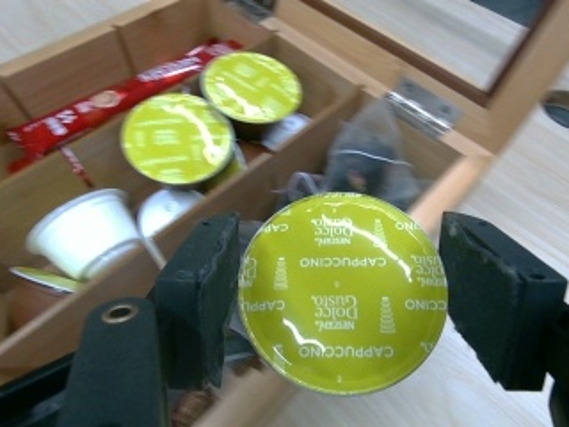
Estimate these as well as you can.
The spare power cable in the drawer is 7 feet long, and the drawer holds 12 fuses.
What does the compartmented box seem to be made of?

Wood

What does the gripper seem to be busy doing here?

Picking up or placing a coffee capsule

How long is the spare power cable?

7 feet

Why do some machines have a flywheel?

A flywheel stores rotational energy and helps keep the machine's speed steady.

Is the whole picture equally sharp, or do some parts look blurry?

Some parts look blurry

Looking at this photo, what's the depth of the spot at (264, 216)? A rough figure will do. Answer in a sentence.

The depth is 9 inches.

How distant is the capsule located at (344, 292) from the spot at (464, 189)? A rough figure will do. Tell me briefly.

About 5 inches, straight-line.

